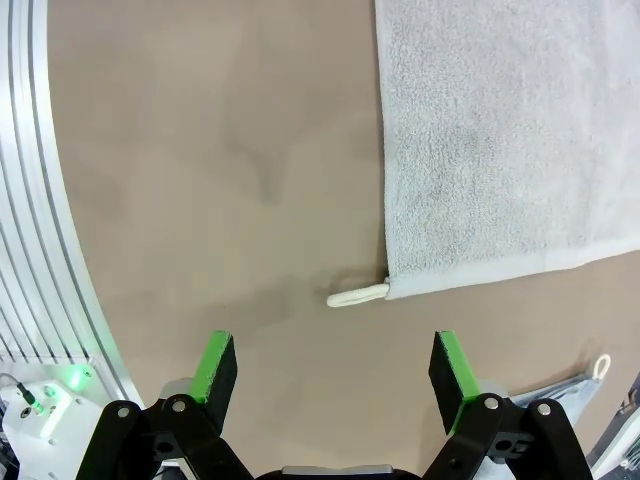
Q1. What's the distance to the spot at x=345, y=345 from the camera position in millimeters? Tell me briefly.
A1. That's 235 millimeters.

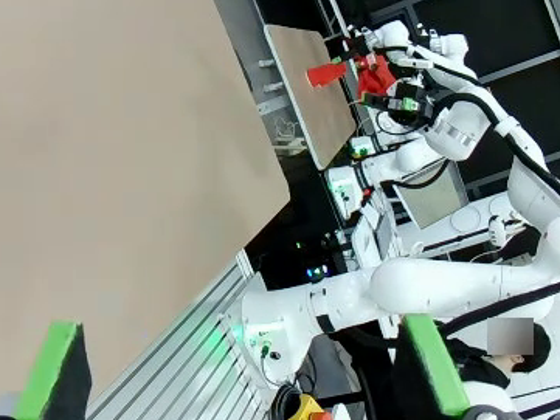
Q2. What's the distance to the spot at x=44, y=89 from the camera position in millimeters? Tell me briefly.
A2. That's 577 millimeters.

